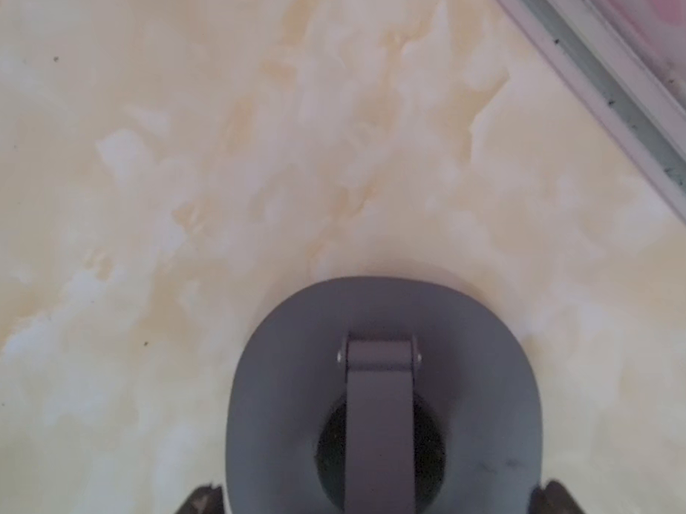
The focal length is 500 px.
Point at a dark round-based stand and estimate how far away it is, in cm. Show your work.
Pixel: (354, 363)
Edge pixels: (226, 436), (541, 439)
Size in pixels = √((541 − 226)² + (439 − 436)²) = 315 px
Actual size ≈ 8.2 cm
Distance = focal length × actual size ÷ size in pixels = 500 × 8.2 ÷ 315 = 13.0 cm
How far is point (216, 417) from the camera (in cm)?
14.1
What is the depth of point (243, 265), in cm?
14.4
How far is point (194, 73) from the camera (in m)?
0.148
